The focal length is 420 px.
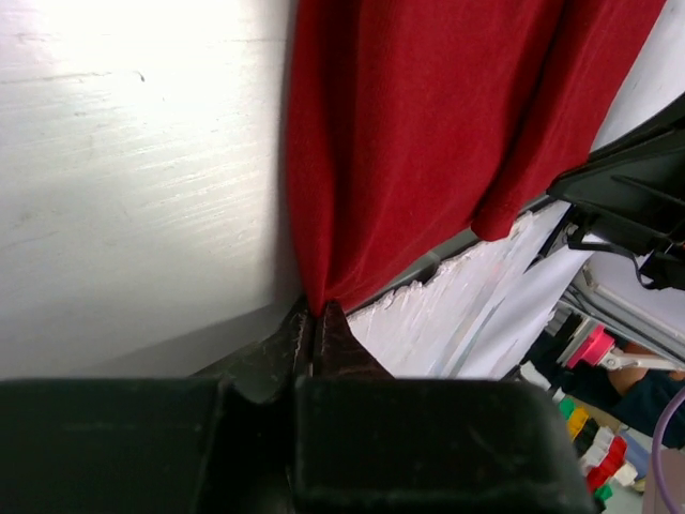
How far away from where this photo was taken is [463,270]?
0.241 metres

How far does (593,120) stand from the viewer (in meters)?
0.227

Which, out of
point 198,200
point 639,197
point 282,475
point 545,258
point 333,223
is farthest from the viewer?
point 545,258

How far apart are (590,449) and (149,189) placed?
2.941 m

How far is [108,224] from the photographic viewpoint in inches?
3.24

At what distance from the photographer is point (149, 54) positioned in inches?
2.76

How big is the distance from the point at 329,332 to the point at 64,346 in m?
0.060

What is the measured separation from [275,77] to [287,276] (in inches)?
2.47

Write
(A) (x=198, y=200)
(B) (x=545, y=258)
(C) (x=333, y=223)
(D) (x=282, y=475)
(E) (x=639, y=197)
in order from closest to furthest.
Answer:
(D) (x=282, y=475) → (A) (x=198, y=200) → (C) (x=333, y=223) → (E) (x=639, y=197) → (B) (x=545, y=258)

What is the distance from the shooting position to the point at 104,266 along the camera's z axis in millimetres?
87

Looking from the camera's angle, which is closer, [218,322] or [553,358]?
[218,322]

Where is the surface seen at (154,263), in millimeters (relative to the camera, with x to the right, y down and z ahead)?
(-41, 1, 96)

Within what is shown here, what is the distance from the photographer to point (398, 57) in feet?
0.305

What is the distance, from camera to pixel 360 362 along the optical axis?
3.49 inches

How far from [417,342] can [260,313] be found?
160 millimetres

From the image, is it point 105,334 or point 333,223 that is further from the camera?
point 333,223

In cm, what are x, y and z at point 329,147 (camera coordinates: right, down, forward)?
(-0.1, -2.8, 10.5)

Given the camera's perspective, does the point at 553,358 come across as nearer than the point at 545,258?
No

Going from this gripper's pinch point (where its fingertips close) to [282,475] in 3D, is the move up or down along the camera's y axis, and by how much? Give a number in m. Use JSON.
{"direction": "down", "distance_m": 0.017}

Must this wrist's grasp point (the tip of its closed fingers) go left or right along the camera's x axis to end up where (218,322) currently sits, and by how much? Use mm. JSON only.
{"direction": "left", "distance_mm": 29}

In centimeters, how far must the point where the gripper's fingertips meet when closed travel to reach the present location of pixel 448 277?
10.3

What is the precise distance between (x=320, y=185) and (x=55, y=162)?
2.32 inches

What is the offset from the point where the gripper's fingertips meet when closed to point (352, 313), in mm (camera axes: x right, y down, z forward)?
(13, 5, 28)

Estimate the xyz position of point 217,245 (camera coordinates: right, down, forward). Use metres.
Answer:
(-0.029, -0.004, 0.106)

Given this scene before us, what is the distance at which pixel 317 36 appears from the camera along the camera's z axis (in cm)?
8.9

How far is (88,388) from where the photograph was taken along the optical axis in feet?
0.112

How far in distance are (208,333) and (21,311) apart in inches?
1.97
